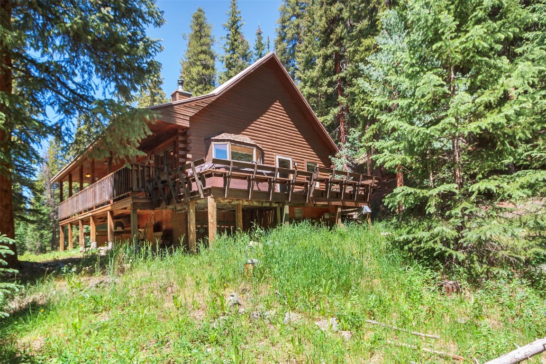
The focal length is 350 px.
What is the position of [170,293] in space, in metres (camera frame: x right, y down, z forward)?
(-1.86, 2.01, 6.38)

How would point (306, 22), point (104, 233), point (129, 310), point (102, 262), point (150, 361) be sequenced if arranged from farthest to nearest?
1. point (306, 22)
2. point (104, 233)
3. point (102, 262)
4. point (129, 310)
5. point (150, 361)

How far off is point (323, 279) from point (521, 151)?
480 centimetres

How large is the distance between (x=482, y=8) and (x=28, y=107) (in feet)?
35.6

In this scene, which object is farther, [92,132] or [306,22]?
[306,22]

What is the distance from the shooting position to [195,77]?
3734 cm

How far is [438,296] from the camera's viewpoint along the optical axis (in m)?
5.99

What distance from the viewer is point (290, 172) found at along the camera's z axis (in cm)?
1184

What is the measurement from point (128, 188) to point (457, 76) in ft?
34.3

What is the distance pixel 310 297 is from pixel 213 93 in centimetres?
1039

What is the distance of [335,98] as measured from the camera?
2467 centimetres

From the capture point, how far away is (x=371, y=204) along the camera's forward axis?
882 inches

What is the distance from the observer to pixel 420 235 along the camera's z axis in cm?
668

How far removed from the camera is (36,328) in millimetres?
5371

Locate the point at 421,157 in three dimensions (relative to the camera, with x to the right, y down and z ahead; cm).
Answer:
(325, -54, 769)

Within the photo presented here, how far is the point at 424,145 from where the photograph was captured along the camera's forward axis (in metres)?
7.38

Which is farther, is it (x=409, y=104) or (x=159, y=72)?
(x=159, y=72)

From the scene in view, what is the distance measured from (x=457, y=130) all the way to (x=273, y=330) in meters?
4.96

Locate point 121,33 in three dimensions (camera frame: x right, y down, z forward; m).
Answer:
(-3.85, -3.78, 8.95)

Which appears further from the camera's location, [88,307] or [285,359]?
[88,307]

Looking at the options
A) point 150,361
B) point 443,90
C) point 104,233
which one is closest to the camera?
point 150,361

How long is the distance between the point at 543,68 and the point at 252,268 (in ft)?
21.4

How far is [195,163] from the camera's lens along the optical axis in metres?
10.2
